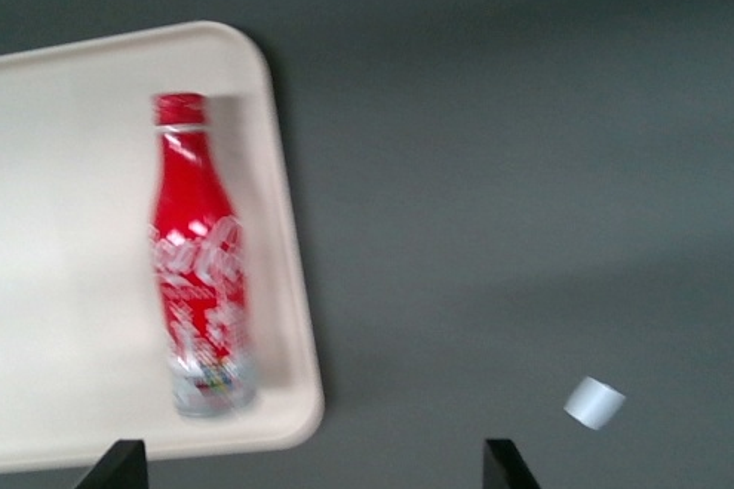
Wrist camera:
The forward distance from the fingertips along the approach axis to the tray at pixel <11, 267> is 22 cm.
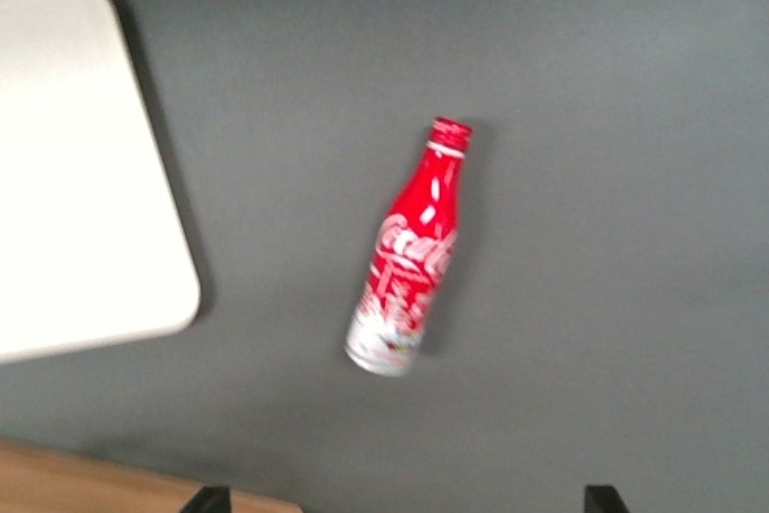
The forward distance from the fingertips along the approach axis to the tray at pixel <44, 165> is 31 cm.
